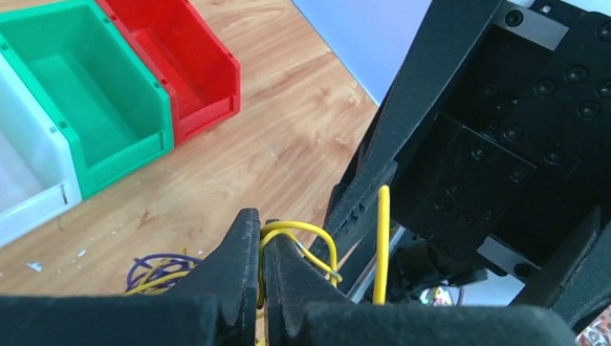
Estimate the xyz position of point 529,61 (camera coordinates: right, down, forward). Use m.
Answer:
(0.076, -0.038, 0.161)

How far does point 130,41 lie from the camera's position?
46.3 cm

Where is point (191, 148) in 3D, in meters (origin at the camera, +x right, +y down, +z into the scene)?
(-0.142, -0.030, 0.549)

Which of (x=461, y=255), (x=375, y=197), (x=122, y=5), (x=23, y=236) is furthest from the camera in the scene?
(x=122, y=5)

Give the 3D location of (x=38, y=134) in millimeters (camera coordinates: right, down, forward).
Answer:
(-237, -34, 378)

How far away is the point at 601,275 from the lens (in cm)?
12.5

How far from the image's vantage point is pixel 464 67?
0.511 feet

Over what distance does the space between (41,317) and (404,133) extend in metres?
0.13

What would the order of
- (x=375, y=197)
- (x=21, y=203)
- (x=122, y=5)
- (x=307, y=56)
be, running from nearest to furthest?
(x=375, y=197) < (x=21, y=203) < (x=122, y=5) < (x=307, y=56)

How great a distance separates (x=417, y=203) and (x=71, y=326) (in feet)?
0.55

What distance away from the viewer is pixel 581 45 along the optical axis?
152 millimetres

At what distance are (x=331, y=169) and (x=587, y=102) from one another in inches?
21.32

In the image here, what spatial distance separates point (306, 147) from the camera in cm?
68.1

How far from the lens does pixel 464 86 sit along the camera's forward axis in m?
0.17

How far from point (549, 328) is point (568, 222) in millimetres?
151

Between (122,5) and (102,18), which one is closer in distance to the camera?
(102,18)

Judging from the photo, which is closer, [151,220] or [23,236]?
[23,236]

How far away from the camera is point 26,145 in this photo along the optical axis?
15.80 inches

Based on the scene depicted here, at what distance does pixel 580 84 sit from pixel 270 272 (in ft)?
0.41

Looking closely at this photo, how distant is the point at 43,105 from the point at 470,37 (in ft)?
1.19

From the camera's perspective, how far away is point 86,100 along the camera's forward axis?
0.49 m

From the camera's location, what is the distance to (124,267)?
1.431ft

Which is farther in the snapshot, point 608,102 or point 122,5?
point 122,5
